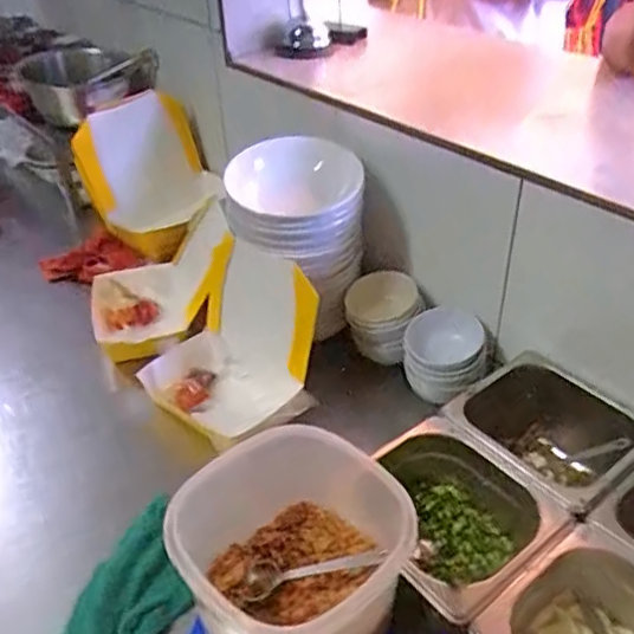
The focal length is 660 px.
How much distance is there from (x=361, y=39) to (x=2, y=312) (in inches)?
35.37

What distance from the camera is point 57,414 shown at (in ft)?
2.956

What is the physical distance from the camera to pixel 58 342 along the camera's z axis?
1.101 meters

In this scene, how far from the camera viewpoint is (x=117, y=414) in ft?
2.950

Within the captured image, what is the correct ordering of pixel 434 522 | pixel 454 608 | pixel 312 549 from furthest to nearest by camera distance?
pixel 434 522 > pixel 312 549 > pixel 454 608

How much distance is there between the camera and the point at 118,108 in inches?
45.86

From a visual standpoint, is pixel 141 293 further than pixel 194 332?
Yes

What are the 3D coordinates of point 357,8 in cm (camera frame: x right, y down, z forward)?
(6.8, -51.7, 111.6)

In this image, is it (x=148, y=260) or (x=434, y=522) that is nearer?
(x=434, y=522)

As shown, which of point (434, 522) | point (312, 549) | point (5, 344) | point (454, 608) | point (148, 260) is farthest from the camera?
point (5, 344)

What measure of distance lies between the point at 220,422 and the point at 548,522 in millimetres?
419

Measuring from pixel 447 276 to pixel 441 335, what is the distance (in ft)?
0.248

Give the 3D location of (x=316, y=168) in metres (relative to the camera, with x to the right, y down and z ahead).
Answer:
(-0.001, -0.192, 0.861)

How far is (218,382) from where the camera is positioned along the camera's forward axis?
0.894 metres

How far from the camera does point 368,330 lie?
2.842ft

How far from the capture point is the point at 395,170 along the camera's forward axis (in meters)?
0.873

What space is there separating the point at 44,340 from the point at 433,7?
43.50 inches

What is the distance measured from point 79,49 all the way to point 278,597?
1299 millimetres

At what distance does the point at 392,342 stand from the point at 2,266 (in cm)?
82.5

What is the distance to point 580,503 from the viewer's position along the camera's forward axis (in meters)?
0.611

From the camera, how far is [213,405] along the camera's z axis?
0.865 m

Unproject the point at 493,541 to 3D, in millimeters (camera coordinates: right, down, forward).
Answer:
(176, 223, 660)
